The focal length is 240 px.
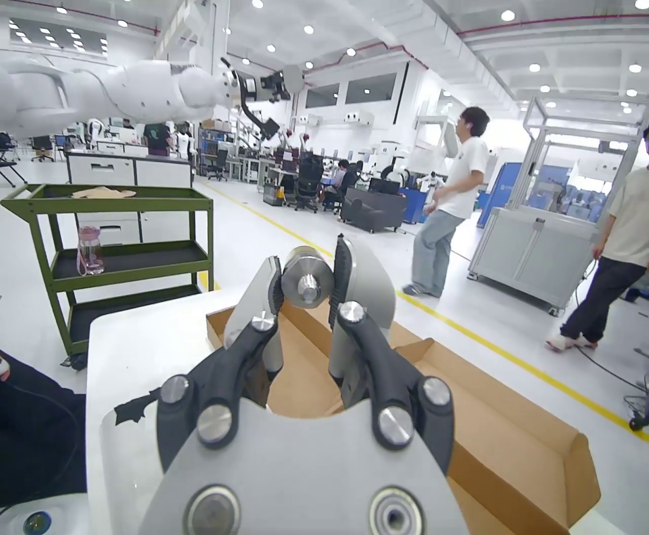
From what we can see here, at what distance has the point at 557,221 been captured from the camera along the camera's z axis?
6.204 ft

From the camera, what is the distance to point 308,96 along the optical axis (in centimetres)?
641.5

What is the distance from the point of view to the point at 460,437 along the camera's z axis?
0.354 meters

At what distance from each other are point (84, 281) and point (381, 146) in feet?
13.609

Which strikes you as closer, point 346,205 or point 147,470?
point 147,470

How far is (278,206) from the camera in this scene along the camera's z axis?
4.554 m

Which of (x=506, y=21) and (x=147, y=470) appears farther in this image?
(x=506, y=21)

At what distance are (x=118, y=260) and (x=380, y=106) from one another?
20.631 feet

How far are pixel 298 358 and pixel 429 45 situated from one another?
195.10 inches

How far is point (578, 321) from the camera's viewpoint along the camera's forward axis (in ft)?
5.267

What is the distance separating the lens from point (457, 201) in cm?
164.1

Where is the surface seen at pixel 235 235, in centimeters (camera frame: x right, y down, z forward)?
(-95.9, -24.3, 282.7)

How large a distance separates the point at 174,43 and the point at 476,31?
5494 millimetres

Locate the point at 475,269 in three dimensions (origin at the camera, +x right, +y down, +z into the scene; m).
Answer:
(1.633, 0.135, 2.430)

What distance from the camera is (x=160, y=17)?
4.728 meters

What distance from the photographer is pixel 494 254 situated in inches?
89.68

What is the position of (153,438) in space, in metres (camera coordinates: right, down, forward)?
(-0.247, 0.277, 0.348)

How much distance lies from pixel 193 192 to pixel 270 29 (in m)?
5.911

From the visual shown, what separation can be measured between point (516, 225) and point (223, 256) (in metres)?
2.733

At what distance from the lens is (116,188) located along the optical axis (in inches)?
45.09

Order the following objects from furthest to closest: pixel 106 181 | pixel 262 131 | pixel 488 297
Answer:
pixel 488 297, pixel 106 181, pixel 262 131

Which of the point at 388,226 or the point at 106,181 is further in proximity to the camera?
the point at 388,226

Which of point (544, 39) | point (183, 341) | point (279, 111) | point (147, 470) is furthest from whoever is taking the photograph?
point (279, 111)
